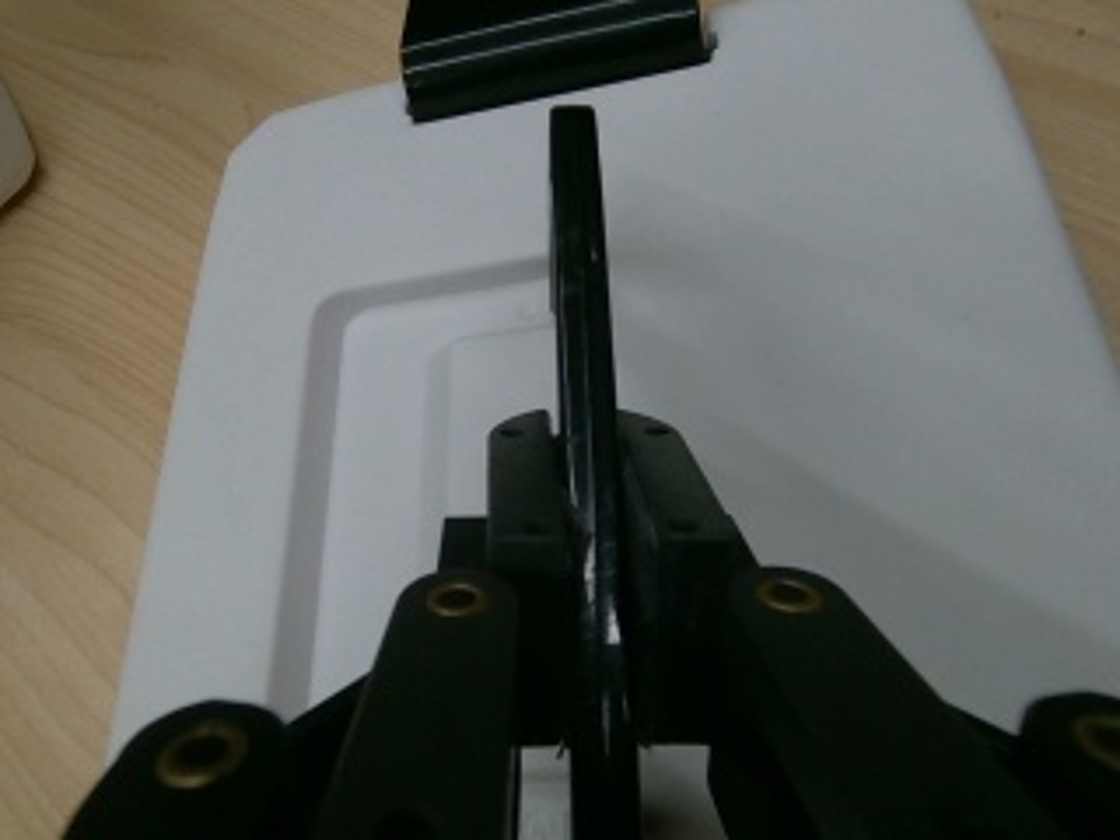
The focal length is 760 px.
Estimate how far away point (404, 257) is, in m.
0.165
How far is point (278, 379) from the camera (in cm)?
16.4
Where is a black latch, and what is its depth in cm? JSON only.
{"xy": [551, 54], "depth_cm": 16.5}
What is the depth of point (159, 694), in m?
0.147
